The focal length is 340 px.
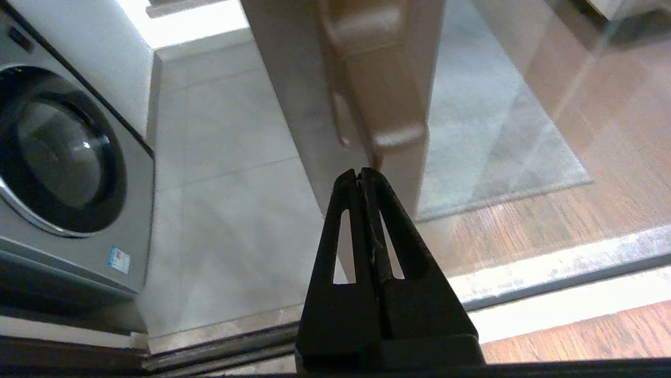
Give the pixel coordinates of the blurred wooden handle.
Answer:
(386, 88)

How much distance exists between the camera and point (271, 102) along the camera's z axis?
4.849ft
